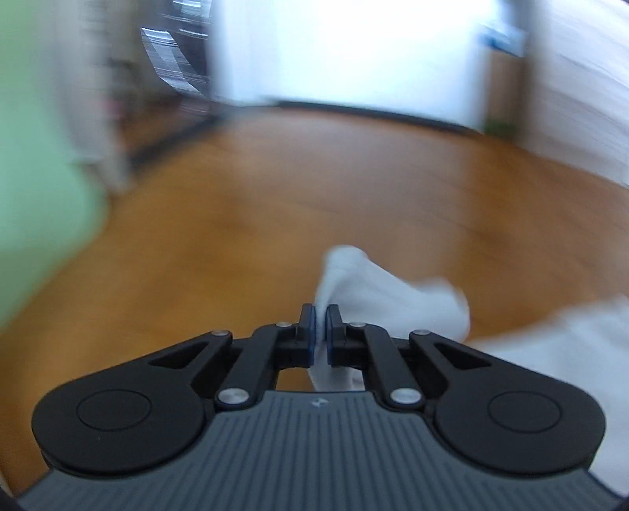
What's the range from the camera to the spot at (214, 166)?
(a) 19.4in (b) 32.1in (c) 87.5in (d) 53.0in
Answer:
(a) 19.4in
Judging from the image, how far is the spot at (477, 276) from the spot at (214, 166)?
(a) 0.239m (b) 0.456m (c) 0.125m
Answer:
(b) 0.456m
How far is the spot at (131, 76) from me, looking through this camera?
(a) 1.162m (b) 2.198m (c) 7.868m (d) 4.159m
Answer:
(a) 1.162m
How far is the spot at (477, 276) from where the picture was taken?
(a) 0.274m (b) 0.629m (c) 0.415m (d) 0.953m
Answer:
(a) 0.274m
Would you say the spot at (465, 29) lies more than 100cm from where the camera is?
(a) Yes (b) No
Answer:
(b) No
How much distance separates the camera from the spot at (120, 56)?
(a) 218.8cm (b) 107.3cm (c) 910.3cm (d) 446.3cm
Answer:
(b) 107.3cm
